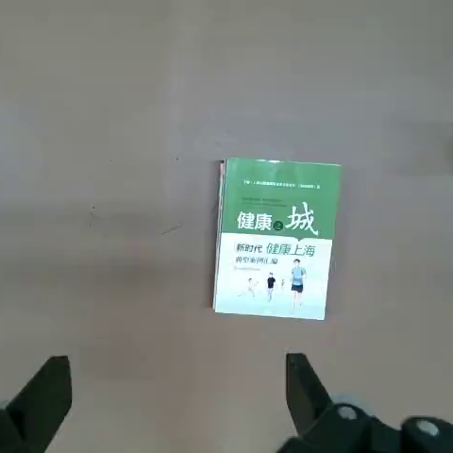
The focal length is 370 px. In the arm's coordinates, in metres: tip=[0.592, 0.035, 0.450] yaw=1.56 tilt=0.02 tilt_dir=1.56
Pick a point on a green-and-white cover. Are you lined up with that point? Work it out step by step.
Green-and-white cover: at (278, 205)
Spot straight below the gripper: (192, 230)
Error right in the image: about 0.132 m
Error up in the image: about 0.041 m
Image right, in the arm's axes = (cos(yaw), sin(yaw)) = (cos(1.56), sin(1.56)) = (0.011, 1.000)
Image up, in the arm's axes = (-sin(yaw), cos(yaw)) = (-1.000, 0.011)
Move = error right * image right + error up * image up = 0.132 * (0.011, 1.000) + 0.041 * (-1.000, 0.011) = (-0.040, 0.132) m
Target = tip + move = (0.592, 0.035) + (-0.040, 0.132) = (0.552, 0.167) m
Distance to move = sqrt((-0.040)^2 + 0.132^2) = 0.138 m
Lined up (within 0.02 m)? 0.138 >= 0.02, so no
